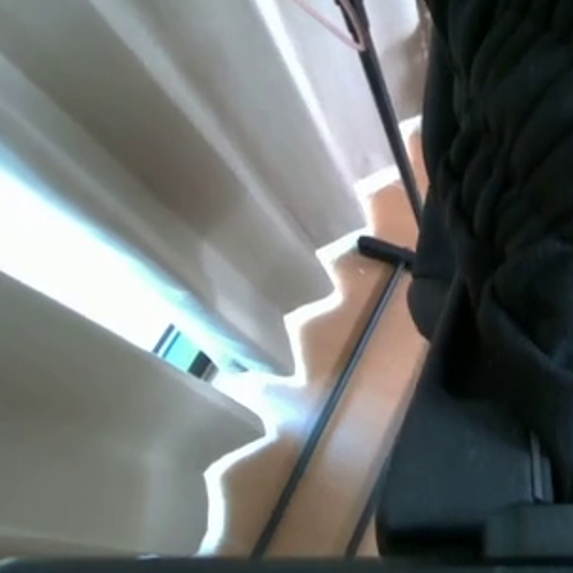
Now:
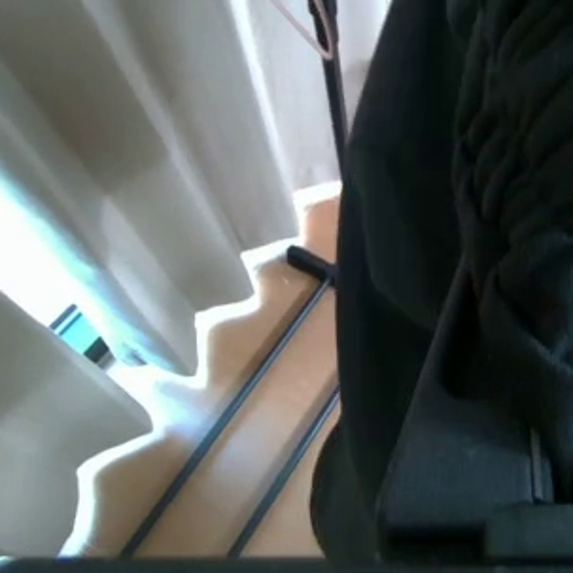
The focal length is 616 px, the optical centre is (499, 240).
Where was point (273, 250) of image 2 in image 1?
[344, 243]
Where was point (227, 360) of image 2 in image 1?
[321, 355]
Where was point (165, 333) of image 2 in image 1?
[260, 340]
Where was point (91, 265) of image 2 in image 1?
[181, 289]
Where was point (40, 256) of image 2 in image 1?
[132, 286]
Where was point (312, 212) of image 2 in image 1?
[376, 200]
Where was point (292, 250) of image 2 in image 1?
[362, 241]
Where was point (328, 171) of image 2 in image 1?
[383, 157]
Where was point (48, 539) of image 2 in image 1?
[186, 539]
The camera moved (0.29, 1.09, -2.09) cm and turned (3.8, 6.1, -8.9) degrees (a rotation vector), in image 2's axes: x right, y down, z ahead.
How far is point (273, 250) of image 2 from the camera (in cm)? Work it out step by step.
Match in image 1: (344, 243)
Lens distortion: small
Corrected for the turn = (344, 243) rotated by (-3.8, -6.1, 8.9) degrees = (270, 254)
Disparity in y = 254 - 250 = 4 px, too small to triangulate
Estimated depth ~ 135.8 cm
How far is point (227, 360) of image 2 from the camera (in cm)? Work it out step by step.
Match in image 1: (321, 355)
Lens distortion: small
Corrected for the turn = (321, 355) rotated by (-3.8, -6.1, 8.9) degrees = (225, 367)
Disparity in y = 367 - 360 = 7 px, too small to triangulate
Estimated depth ~ 126.4 cm
